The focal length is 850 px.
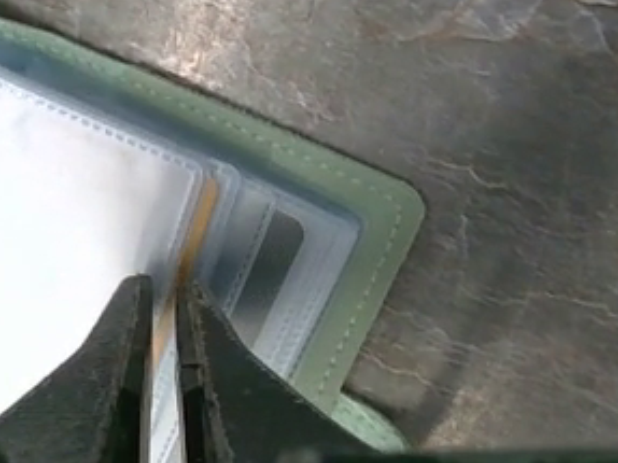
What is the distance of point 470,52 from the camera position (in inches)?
5.36

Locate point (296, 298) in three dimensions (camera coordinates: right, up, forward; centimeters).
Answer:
(-0.3, -1.2, 15.6)

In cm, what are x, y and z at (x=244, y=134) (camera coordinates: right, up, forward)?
(-1.2, 1.7, 15.0)

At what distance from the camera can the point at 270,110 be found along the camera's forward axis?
0.483 ft

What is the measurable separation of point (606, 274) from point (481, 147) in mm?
28

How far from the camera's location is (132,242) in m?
0.15

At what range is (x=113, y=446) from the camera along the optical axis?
0.257ft

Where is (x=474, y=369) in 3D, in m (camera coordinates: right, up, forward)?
(0.028, -0.024, 0.154)

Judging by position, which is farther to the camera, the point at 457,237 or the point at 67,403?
the point at 457,237

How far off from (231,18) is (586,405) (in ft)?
0.29

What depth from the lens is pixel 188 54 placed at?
147mm

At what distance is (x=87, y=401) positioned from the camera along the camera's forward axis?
3.50 inches

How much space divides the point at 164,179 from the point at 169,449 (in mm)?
57

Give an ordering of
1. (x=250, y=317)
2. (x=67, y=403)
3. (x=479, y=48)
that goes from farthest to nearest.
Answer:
(x=250, y=317)
(x=479, y=48)
(x=67, y=403)

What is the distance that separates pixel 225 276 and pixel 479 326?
0.04 meters

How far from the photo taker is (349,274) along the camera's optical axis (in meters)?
0.15

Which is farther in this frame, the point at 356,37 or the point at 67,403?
the point at 356,37

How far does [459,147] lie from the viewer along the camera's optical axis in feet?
0.47

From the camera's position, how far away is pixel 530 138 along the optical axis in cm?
13.9

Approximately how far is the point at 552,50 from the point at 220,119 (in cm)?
5.5

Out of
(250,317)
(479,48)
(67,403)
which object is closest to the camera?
(67,403)

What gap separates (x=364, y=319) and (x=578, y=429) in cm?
4.0

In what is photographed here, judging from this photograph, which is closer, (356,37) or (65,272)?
(356,37)
